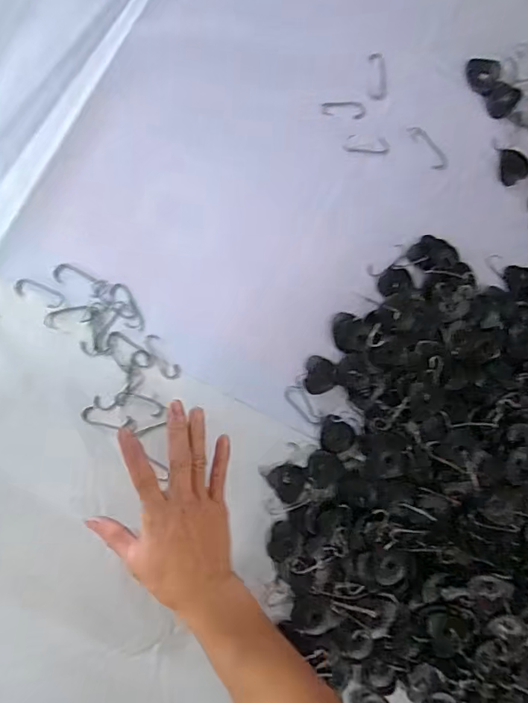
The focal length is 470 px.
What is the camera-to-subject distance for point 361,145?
46.2 cm

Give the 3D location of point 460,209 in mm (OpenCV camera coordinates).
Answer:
(200, -145, 480)

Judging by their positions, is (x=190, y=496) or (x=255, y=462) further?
(x=255, y=462)

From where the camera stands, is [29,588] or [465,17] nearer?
[29,588]

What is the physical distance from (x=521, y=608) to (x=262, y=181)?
1.507ft

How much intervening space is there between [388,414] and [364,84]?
1.057 ft

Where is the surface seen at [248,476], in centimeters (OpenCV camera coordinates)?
(-1.5, 11.7, 44.2)

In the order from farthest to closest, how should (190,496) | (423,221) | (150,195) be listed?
1. (423,221)
2. (150,195)
3. (190,496)

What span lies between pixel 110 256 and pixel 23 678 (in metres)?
0.381

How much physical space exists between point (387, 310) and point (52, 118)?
0.352 meters

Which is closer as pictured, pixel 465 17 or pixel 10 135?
pixel 10 135

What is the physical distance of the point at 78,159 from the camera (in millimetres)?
425

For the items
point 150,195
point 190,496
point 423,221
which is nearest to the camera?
point 190,496

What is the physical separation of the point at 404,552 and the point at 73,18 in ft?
1.874

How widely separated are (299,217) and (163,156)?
0.137 meters

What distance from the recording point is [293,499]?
444 millimetres

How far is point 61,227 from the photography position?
1.394 feet

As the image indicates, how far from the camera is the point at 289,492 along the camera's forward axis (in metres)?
0.444

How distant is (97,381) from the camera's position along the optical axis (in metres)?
0.425

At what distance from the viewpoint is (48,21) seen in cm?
42.0

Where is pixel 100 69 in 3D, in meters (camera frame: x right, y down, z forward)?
(-0.148, -0.255, 0.427)

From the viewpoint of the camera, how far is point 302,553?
442 mm

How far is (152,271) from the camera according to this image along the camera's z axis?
0.429m
